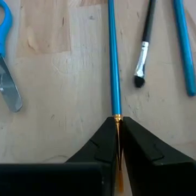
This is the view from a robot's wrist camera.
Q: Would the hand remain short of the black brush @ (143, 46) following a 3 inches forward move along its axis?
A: No.
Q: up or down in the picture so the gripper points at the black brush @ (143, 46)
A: Up.
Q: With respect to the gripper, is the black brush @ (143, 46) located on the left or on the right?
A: Right.
